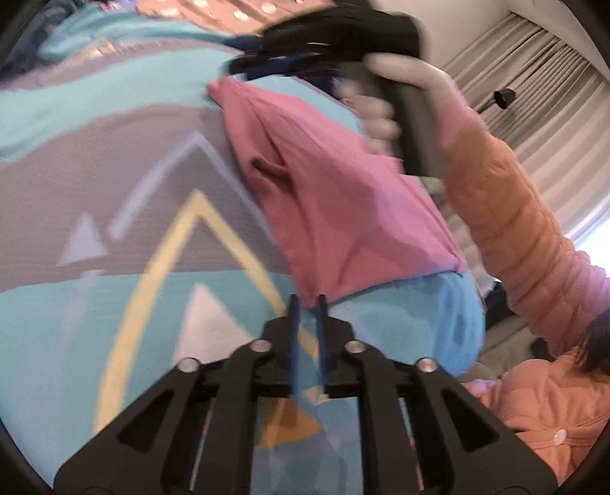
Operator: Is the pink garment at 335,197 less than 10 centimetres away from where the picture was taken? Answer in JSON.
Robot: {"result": false}
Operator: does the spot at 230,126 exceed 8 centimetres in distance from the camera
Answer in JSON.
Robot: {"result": true}
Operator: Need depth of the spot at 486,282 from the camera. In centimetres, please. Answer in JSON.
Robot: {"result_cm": 109.0}
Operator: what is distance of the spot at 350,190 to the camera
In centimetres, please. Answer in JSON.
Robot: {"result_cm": 22.2}
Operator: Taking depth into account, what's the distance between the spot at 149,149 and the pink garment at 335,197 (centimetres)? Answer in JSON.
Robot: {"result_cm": 15.7}
